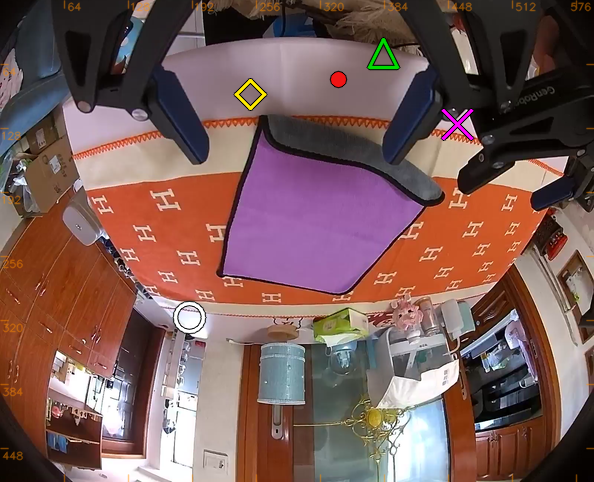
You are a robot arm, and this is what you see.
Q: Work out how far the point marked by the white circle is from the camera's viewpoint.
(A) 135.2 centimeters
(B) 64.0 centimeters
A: B
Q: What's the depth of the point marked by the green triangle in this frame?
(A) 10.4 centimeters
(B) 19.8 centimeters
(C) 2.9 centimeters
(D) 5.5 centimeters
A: B
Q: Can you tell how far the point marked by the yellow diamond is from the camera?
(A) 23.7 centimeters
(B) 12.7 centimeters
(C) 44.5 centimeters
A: A
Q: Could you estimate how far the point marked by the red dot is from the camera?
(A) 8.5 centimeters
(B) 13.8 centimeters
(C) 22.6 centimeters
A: C
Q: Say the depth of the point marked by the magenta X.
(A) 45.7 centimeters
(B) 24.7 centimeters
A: B
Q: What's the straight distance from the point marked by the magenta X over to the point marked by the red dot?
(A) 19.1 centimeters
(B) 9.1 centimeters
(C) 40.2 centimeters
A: A
